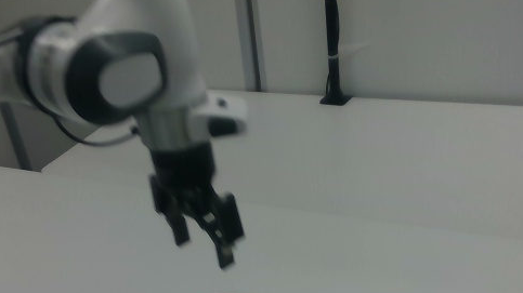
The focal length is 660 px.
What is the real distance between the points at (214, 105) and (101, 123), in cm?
14.0
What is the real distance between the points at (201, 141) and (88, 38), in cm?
19.2
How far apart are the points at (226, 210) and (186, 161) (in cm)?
7.3
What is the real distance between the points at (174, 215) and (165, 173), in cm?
11.3
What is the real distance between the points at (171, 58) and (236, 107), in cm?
9.6
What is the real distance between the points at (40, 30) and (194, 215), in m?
0.269
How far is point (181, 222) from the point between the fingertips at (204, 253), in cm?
5.4
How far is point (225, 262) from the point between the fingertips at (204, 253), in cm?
5.6
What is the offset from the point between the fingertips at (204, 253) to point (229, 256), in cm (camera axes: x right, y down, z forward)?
3.3, 0.3, -4.8
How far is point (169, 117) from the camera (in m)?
0.717
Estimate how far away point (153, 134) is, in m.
0.733
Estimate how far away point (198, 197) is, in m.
0.783
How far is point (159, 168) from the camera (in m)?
0.768
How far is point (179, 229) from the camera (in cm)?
87.9
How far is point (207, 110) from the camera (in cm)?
72.4
